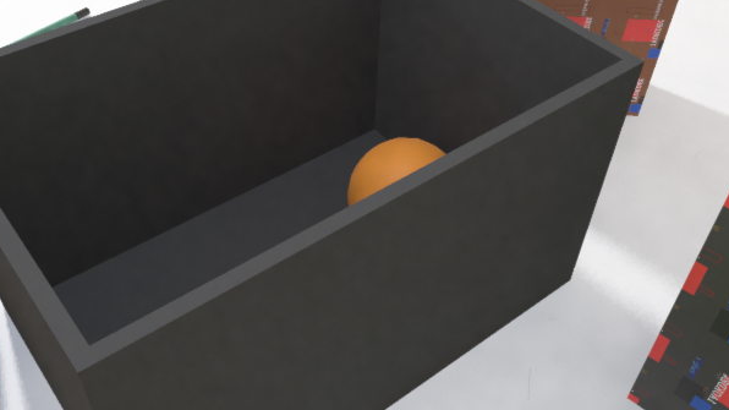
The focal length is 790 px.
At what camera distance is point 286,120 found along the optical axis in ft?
1.78

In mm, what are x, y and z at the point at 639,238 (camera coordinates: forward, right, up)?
(544, 188, -23)

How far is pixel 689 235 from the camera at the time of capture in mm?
548

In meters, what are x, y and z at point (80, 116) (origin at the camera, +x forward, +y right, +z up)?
(0.432, -0.158, 0.049)

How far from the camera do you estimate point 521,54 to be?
45.1 cm

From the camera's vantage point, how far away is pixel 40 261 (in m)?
0.47

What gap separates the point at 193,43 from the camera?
1.486 feet

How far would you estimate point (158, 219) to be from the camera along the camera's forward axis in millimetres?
518

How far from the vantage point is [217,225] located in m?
0.54

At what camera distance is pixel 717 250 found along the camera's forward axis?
1.176 ft

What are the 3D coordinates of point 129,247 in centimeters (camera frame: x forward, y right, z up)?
(51.6, -15.6, -2.8)

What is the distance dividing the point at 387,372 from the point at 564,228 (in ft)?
0.44

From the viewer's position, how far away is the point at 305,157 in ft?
1.90
